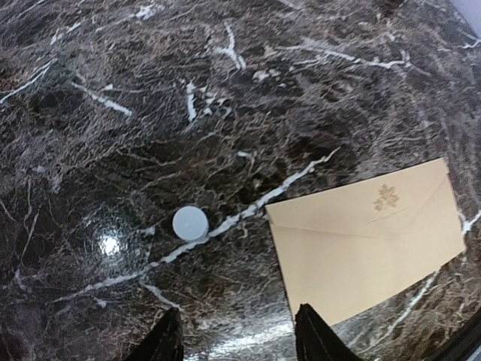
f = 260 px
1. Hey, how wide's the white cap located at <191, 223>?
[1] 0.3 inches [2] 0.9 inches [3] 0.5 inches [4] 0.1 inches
[2]
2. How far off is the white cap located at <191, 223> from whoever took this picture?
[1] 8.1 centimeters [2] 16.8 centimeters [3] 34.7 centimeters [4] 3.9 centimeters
[2]
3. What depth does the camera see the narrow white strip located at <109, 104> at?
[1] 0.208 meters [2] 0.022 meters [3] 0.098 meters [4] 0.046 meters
[1]
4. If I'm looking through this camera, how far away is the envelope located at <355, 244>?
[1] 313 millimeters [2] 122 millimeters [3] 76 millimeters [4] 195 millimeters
[4]
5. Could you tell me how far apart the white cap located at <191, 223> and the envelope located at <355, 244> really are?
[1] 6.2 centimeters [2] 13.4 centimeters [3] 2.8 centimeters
[2]
